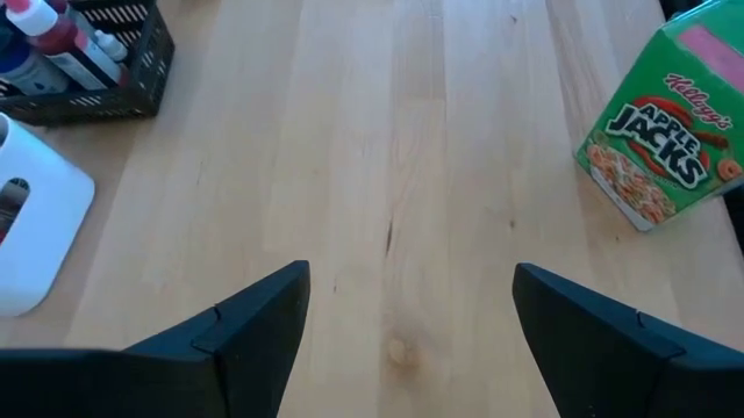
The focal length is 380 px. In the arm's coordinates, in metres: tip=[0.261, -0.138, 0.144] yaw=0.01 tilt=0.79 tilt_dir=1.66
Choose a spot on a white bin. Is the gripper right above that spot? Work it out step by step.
White bin: pixel (35, 245)
Going straight down, the gripper lands at: (411, 339)
Offset right in the image ≈ -0.280 m
Offset up in the image ≈ 0.068 m
Image right, in the arm's axes = (cos(yaw), sin(yaw)) = (cos(0.01), sin(0.01)) = (1.000, 0.010)
Image up, in the arm's axes = (-sin(yaw), cos(yaw)) = (-0.010, 1.000)
Move = offset right * image right + offset up * image up = -0.280 * (1.000, 0.010) + 0.068 * (-0.010, 1.000) = (-0.281, 0.065) m
Goal = tip + move = (0.261, -0.138) + (-0.281, 0.065) = (-0.020, -0.073) m
Length of the move = sqrt((-0.281)^2 + 0.065^2) = 0.288 m
Lined up (within 0.02 m)? 0.288 >= 0.02, so no
